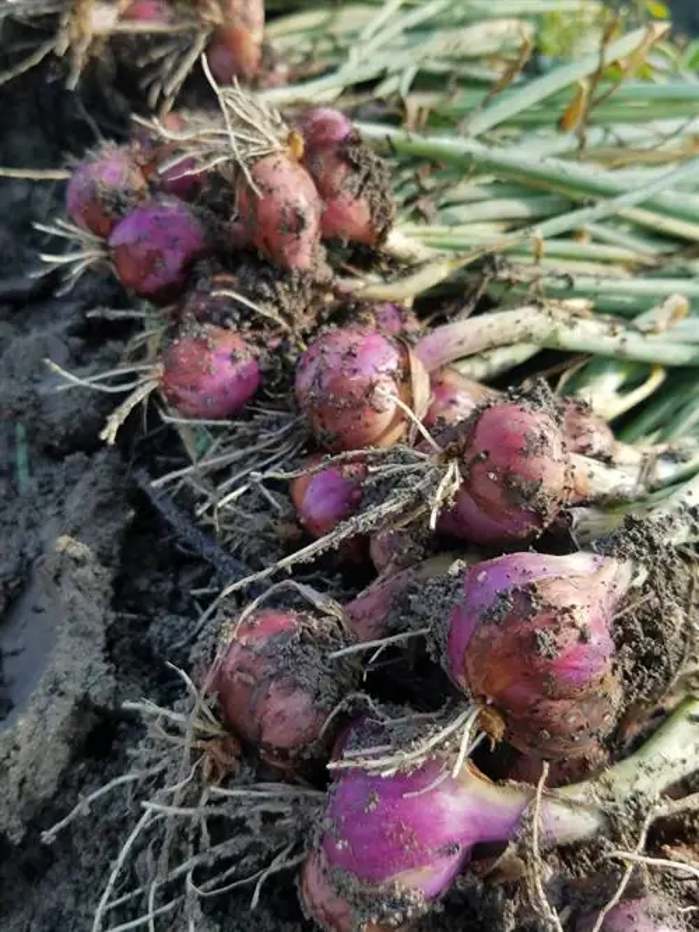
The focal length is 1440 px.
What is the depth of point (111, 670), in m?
0.34
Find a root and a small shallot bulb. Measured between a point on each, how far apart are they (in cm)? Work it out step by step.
Root: pixel (376, 512), depth ≈ 30.2 cm
Small shallot bulb: pixel (541, 647), depth ≈ 27.6 cm
Gap across the image ≈ 4.0 cm
Depth gap = 30.2 - 27.6 = 2.6 cm
Distance = √(gap across the image² + depth gap²) = √(4.0² + 2.6²) = 4.8 cm
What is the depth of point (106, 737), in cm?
34.1
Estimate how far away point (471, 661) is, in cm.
28.2
